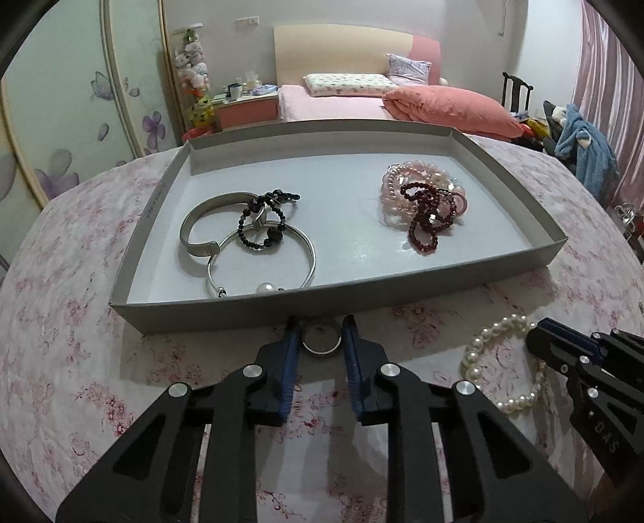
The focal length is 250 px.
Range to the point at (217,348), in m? 0.122
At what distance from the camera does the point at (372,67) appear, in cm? 161.2
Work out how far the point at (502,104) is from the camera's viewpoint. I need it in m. 1.578
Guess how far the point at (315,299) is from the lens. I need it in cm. 11.3
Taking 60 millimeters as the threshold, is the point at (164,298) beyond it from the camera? yes
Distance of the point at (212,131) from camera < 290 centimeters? yes
